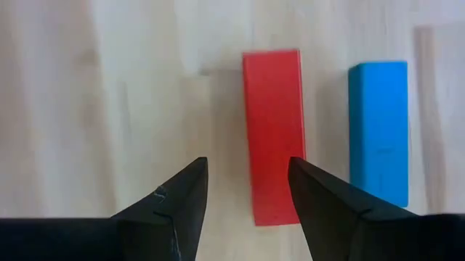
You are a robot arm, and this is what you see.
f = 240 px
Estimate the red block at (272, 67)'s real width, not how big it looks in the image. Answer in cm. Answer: 2.7 cm or so.
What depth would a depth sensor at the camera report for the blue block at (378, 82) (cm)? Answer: Roughly 12.0 cm.
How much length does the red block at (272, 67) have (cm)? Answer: About 8.6 cm.
